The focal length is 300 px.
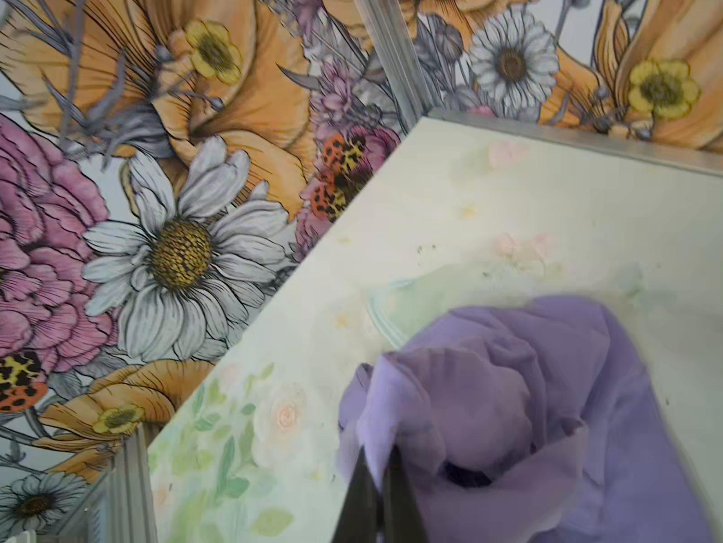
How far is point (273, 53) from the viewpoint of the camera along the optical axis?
0.428 m

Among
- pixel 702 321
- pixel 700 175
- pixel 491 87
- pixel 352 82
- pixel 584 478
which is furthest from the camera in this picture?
pixel 352 82

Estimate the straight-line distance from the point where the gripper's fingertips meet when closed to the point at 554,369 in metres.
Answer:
0.188

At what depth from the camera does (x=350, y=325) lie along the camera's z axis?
40.4cm

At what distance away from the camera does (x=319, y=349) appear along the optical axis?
41.3 centimetres

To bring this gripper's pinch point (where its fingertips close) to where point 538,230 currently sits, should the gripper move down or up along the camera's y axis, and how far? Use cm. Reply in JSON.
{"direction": "up", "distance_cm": 9.7}

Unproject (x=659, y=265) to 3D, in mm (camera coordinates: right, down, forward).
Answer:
(265, -5, 255)

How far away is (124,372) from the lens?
488 mm

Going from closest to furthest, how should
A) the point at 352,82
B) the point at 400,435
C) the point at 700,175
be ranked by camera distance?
1. the point at 400,435
2. the point at 700,175
3. the point at 352,82

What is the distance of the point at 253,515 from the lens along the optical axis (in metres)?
0.346

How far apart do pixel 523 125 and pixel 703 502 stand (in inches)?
16.43

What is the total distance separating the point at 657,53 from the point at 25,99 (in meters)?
0.605

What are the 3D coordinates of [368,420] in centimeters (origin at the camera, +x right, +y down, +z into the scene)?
(0.2, 4.2, 9.0)

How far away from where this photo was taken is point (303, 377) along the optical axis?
404 millimetres

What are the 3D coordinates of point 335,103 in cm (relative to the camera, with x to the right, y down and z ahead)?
(-4.0, -25.0, 50.4)

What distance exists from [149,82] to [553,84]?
477 mm

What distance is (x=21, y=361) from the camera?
411 mm

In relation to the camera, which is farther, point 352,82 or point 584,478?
point 352,82

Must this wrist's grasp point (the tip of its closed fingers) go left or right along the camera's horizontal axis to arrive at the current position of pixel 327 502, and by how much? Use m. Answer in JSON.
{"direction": "left", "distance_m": 0.040}

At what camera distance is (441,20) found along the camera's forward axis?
428 millimetres

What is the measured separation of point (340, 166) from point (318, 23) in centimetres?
18.7

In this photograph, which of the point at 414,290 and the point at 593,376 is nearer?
the point at 593,376

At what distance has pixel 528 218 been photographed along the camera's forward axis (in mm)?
343

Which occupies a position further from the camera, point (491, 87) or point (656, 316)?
point (491, 87)

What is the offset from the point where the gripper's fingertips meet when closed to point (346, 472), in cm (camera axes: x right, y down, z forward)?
(-1.8, 12.1, 18.5)

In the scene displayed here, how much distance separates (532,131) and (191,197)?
0.477m

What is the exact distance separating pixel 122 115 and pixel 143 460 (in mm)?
471
